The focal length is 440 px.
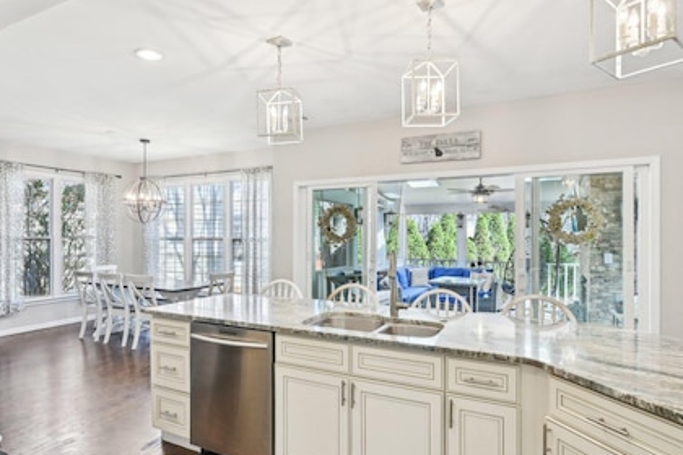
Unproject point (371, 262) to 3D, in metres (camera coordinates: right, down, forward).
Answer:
(0.33, 0.40, 5.06)

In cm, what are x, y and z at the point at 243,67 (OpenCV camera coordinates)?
(-74, -119, 329)

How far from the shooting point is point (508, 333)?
2239mm

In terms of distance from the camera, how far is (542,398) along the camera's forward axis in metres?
1.80

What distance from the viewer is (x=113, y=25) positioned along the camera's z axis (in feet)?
8.42

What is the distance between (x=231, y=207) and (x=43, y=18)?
14.9ft

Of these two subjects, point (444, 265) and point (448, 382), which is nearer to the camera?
point (448, 382)

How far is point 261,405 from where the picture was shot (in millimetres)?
2402

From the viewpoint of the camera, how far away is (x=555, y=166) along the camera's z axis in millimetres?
4061

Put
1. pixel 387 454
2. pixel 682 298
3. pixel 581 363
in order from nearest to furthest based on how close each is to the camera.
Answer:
pixel 581 363, pixel 387 454, pixel 682 298

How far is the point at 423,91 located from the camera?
2.28 m

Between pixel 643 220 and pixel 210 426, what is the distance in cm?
373

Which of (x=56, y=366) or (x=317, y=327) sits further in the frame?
(x=56, y=366)

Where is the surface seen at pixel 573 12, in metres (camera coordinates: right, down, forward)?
(1.28, -1.19, 2.56)

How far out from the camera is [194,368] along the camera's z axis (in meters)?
2.63

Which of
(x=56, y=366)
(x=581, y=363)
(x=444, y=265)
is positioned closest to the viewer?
(x=581, y=363)

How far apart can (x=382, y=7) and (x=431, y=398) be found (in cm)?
202

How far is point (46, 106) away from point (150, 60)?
1.83 meters

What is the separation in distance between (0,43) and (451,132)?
3.72m

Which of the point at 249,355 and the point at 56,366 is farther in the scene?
the point at 56,366

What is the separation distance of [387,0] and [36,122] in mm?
4340

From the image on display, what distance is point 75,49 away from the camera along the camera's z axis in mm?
2889

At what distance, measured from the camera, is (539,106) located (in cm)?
417
